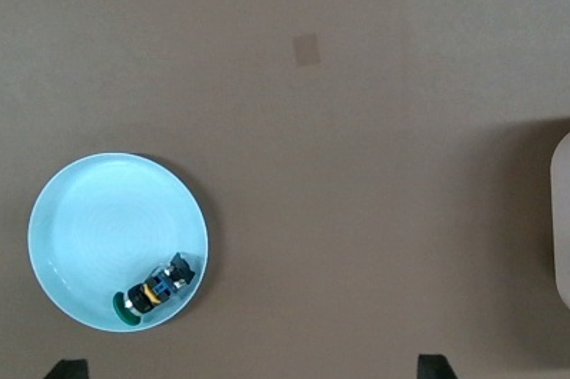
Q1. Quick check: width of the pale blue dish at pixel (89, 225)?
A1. ~18.7 cm

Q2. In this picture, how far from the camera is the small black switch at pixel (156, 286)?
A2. ~53.9 cm

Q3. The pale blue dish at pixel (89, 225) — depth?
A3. ~57.6 cm

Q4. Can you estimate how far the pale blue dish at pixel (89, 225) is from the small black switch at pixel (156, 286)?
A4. ~10.4 cm

